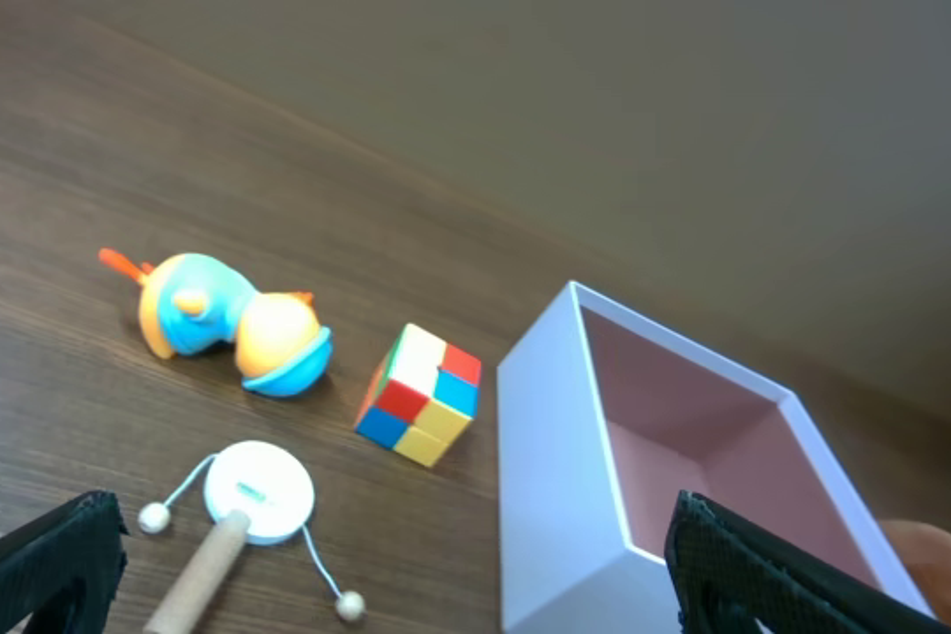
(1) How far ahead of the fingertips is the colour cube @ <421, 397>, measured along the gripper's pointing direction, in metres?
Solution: 0.175 m ahead.
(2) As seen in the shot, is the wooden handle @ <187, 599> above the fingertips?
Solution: No.
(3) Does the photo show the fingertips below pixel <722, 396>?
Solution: Yes.
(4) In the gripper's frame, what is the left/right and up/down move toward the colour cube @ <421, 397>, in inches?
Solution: The in-plane displacement from the gripper axis to the colour cube @ <421, 397> amounts to 0.5 in to the right and 3.7 in down.
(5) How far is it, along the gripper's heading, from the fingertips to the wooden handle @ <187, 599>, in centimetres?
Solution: Close to 7.1 cm.
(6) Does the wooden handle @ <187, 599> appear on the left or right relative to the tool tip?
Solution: Going by the photo, left.
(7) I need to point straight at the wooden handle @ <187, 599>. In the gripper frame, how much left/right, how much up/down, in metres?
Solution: Shift 0.076 m to the left and 0.113 m down.
